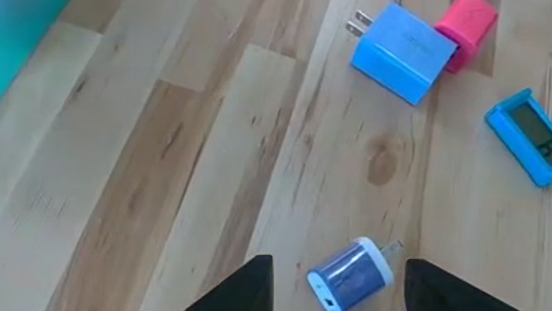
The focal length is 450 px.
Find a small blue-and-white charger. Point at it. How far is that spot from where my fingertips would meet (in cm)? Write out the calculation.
Where the fingertips would meet: pixel (340, 283), depth ≈ 11.0 cm
Small blue-and-white charger: pixel (348, 277), depth ≈ 22.7 cm
Ahead = object depth - fingertip depth = 22.7 - 11.0 = 11.7 cm
Right of the fingertips ≈ 1.5 cm
Down from the fingertips ≈ 1.8 cm
Straight-line distance = √(ahead² + right² + down²) = √(11.7² + 1.5² + 1.8²) = 11.9 cm
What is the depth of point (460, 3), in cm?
30.4
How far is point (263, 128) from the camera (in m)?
0.281
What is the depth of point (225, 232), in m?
0.253
